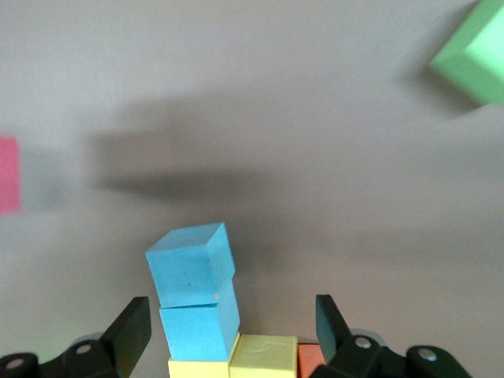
> If a robot asked for the item further right, in the camera's view, chose wrongly, which did it take, the orange block near (310, 357) or the green block near (469, 61)?
the orange block
> If a person looks straight into the lens, is the orange block near (310, 357) on their left side relative to the green block near (469, 61)?
no
> In this photo, which way should my eyes move to go from the pink block near (9, 150) to the light blue block near (191, 265), left or right?
right
> If the pink block near (9, 150) were dragged vertically to the bottom of the photo, would the bottom-right quarter contain it?
no
